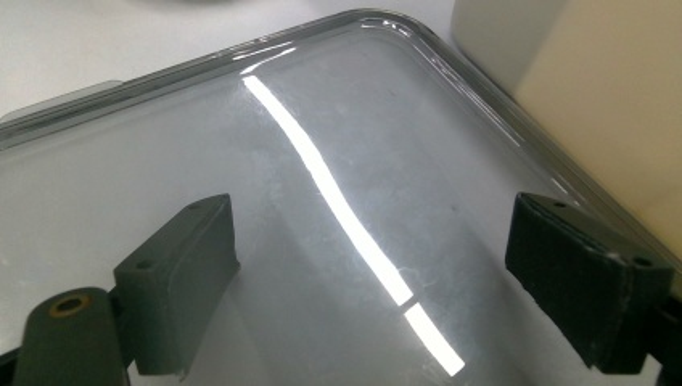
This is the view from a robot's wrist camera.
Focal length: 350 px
I need to know if the metal tray at (336,105) is closer than 30 cm to the camera. Reply YES or NO. YES
What is the depth value of the surface at (652,16)? Round it. Reply in plain English. Relative to the camera, the surface at (652,16) sits at a depth of 9 cm.
Determine whether the surface at (176,94) or the surface at (401,248) is closer to the camera. Reply in plain English. Of the surface at (401,248) and the surface at (176,94), the one nearer the lens is the surface at (401,248).
How much distance lies between the metal tray at (336,105) and the surface at (652,16), point to point? Round it. Reply in plain English. From the metal tray at (336,105) to the surface at (652,16) it is 9 cm.
Of the surface at (225,172) and the surface at (272,309), is the latter farther from the camera? Reply YES or NO. NO
Compare the surface at (499,242) with the surface at (528,118): which one is closer to the camera? Reply in plain English. Of the surface at (528,118) and the surface at (499,242), the one nearer the lens is the surface at (499,242).
